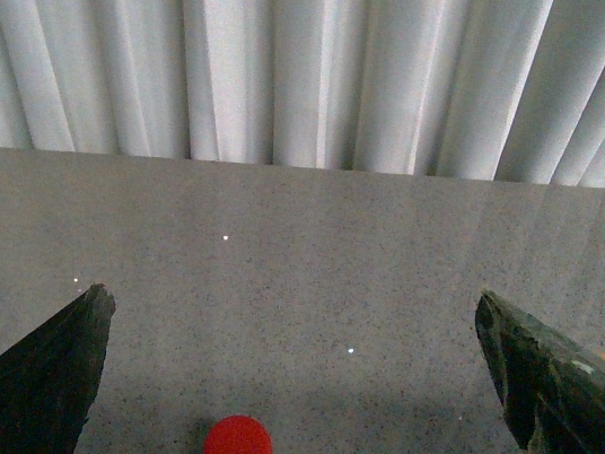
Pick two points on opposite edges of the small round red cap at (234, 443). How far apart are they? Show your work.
True size ≈ 3.9 cm
Opposite edges: (203, 443), (272, 443)
Size in pixels = 272 − 203 = 69 px
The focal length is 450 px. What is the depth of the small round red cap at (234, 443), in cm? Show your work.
Depth = focal length × true size ÷ size in pixels = 450 × 3.9 ÷ 69 = 25.4 cm
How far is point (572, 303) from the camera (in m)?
0.446
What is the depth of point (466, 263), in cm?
50.1
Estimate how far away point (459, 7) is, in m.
0.564
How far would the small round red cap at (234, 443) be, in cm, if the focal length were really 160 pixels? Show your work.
Depth = focal length × true size ÷ size in pixels = 160 × 3.9 ÷ 69 = 9.0 cm
